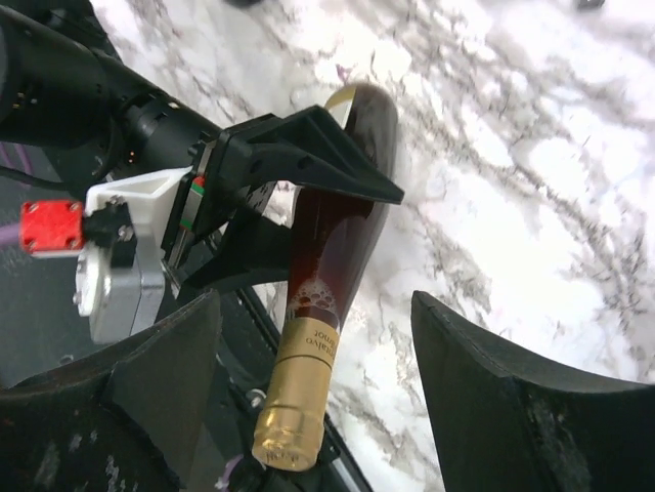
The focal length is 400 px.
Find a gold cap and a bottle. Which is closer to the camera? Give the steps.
Gold cap: at (290, 422), depth ≈ 16.7 cm
Bottle: at (338, 228), depth ≈ 23.7 cm
Comparison: 16.7 < 23.7
Closer to the camera: gold cap
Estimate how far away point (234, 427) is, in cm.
47.0
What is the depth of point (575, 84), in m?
0.371
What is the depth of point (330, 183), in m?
0.224
